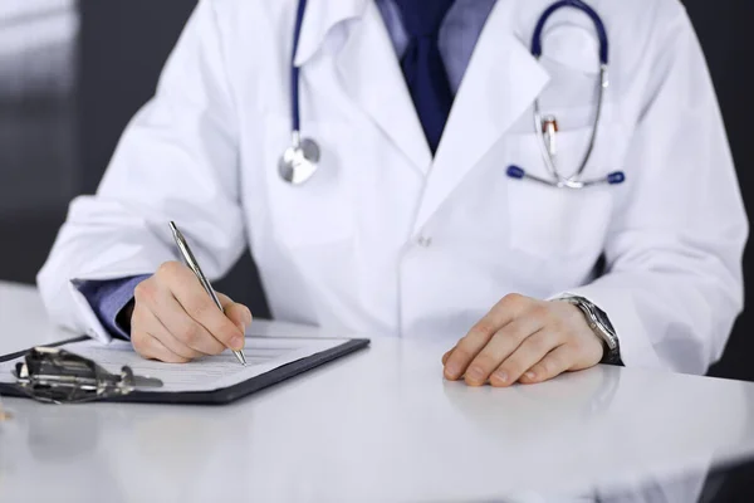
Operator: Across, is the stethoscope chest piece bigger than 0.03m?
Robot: Yep.
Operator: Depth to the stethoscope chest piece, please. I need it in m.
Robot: 1.53m.
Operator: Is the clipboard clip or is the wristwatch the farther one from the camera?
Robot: The wristwatch.
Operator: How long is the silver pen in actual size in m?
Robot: 0.13m.
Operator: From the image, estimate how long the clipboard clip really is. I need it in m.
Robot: 0.11m.
